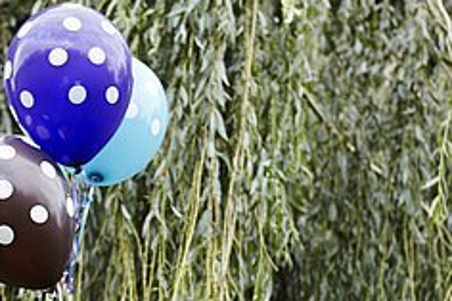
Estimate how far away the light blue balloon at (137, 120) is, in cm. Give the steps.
Endpoints: (149, 67), (94, 186)
Actual span ≈ 28.5 cm
Span in pixels = √((149 − 94)² + (186 − 67)²) = 131 px
Focal length ≈ 1430 px
Distance = focal length × actual span ÷ span in pixels = 1430 × 28.5 ÷ 131 = 311.1 cm
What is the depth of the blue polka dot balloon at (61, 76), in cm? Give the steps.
Endpoints: (68, 2), (68, 167)
Actual span ≈ 33.0 cm
Span in pixels = 167 − 2 = 165 px
Distance = focal length × actual span ÷ span in pixels = 1430 × 33.0 ÷ 165 = 286.0 cm
